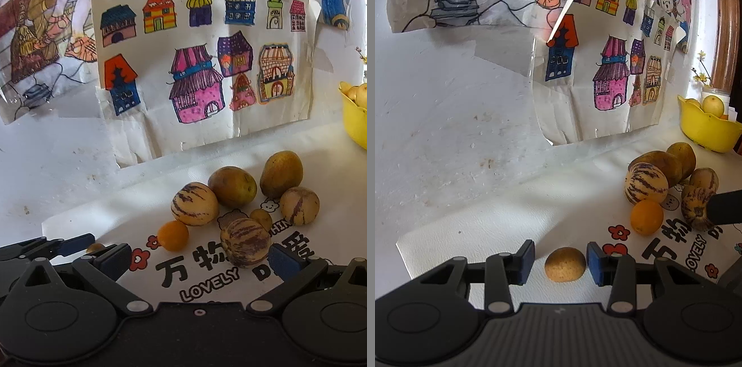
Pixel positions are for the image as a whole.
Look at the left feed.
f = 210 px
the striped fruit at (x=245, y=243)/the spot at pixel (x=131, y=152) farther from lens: the spot at pixel (x=131, y=152)
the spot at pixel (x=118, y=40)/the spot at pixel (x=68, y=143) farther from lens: the spot at pixel (x=68, y=143)
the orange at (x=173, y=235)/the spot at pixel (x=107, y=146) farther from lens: the spot at pixel (x=107, y=146)
